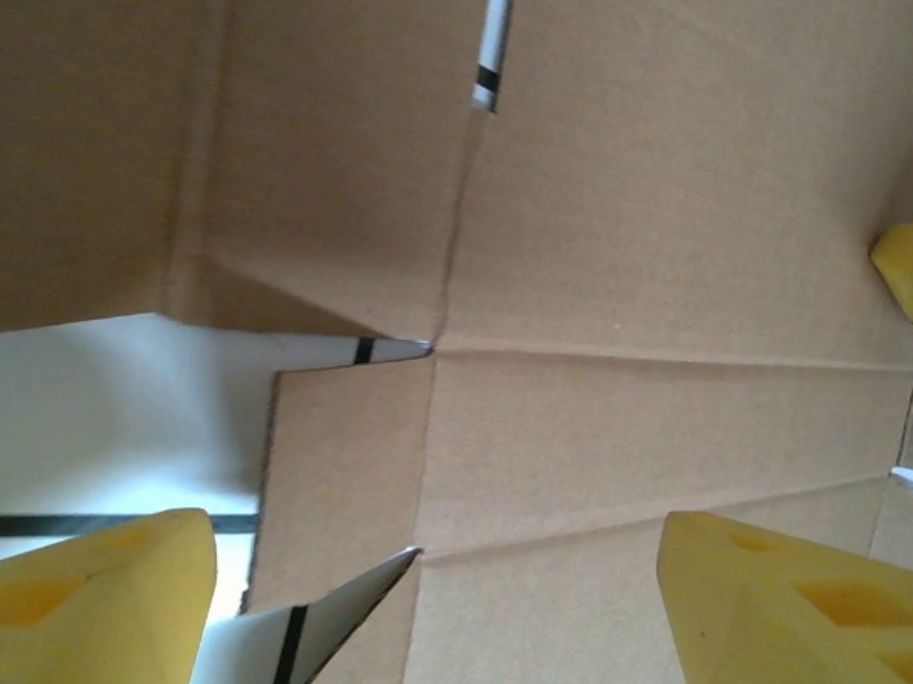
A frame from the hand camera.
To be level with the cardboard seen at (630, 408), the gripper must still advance 79 millimetres.
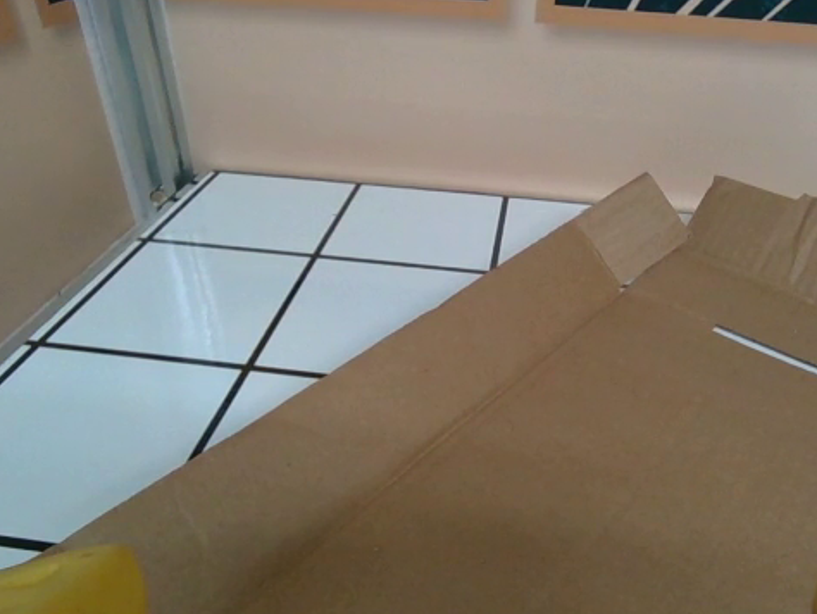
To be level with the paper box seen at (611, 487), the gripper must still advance 133 millimetres.
